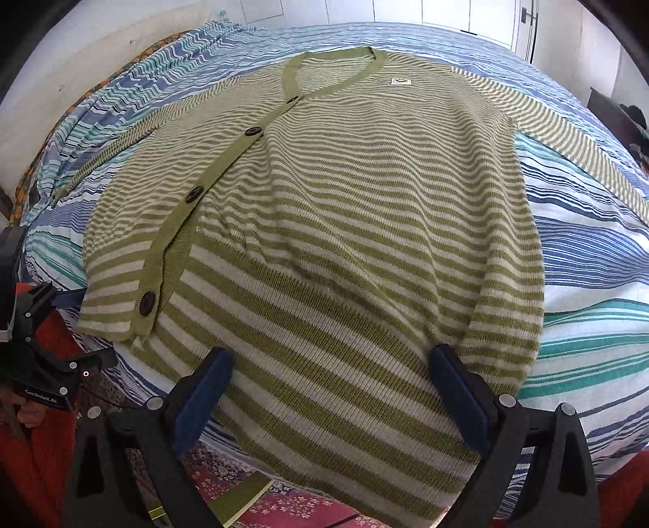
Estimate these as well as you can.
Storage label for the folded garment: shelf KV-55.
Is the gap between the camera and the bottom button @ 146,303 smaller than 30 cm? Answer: Yes
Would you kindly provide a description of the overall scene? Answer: An olive-green and cream striped cardigan with dark buttons is spread out on a bed covered with blue, teal and white striped fabric. Black gripper jaws extend into the foreground, and part of another black mechanism is visible at the left edge. White panels resembling cupboard doors appear in the background.
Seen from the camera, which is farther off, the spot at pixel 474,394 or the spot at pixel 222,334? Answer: spot at pixel 222,334
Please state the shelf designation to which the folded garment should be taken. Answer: Shelf KV-55
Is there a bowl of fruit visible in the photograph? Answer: No, there is not.
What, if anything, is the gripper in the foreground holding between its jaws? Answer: Nothing; its jaws are open.
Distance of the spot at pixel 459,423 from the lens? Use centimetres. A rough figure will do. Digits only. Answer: 7
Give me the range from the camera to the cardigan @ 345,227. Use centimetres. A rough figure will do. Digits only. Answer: 11
